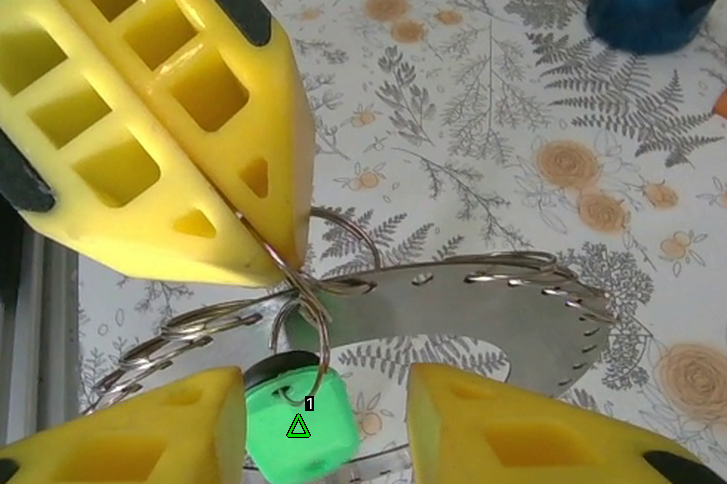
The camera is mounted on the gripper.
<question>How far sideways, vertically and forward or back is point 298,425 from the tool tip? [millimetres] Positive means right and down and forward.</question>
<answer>[-5, 23, 14]</answer>
